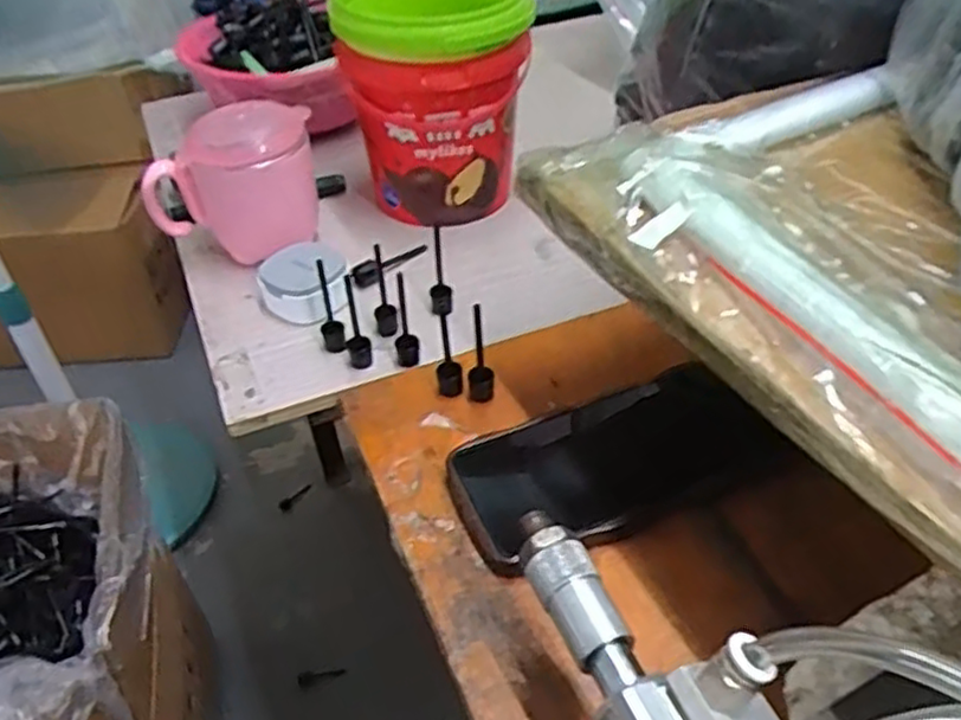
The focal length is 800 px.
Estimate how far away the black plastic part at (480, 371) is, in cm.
44.3
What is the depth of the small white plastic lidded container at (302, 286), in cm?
52.5
